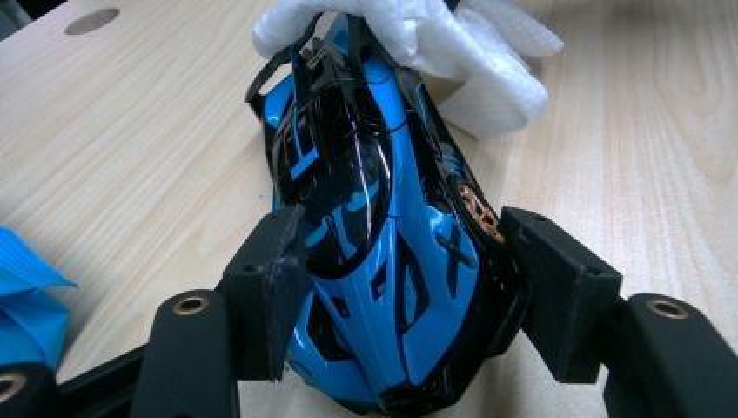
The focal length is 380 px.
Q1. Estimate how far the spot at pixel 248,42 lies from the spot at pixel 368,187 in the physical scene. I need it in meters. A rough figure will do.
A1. Just about 0.22 m.

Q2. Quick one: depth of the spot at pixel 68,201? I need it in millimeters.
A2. 189 mm or so.

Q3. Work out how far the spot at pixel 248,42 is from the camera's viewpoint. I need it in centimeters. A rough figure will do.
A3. Roughly 26 cm.

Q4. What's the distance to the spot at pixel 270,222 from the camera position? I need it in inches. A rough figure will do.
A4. 3 in.

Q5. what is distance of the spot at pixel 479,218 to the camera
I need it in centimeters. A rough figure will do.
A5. The depth is 9 cm.

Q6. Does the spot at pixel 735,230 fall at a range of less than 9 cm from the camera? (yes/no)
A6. no

